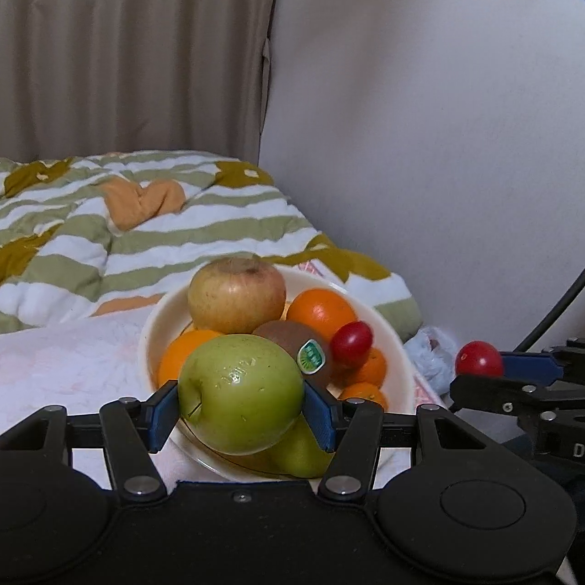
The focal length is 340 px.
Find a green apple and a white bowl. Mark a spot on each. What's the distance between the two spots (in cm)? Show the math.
Green apple: at (241, 387), depth ≈ 12.5 cm
White bowl: at (170, 317), depth ≈ 25.5 cm
Gap in the image plane ≈ 6.0 cm
Depth gap = 25.5 - 12.5 = 13.0 cm
Distance = sqrt(gap in the image plane^2 + depth gap^2) = sqrt(6.0^2 + 13.0^2) = 14.3 cm
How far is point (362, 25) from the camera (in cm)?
63.0
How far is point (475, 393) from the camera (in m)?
0.14
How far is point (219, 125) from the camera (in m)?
1.26
